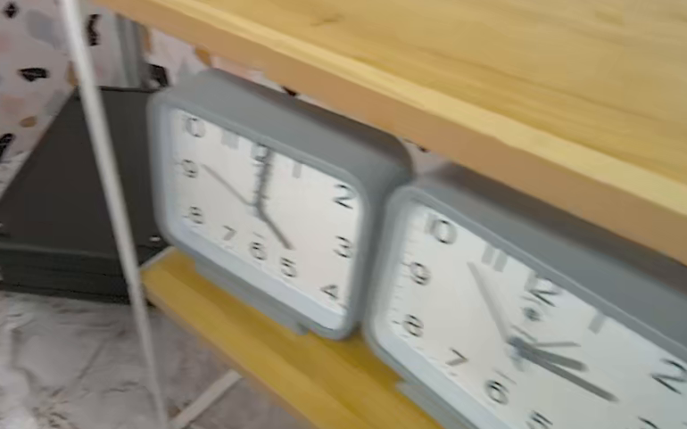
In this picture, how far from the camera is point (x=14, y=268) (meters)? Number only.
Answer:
0.527
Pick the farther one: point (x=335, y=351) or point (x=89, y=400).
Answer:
point (x=89, y=400)
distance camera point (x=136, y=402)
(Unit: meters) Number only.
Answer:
0.474
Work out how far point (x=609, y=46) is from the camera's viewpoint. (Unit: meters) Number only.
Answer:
0.207
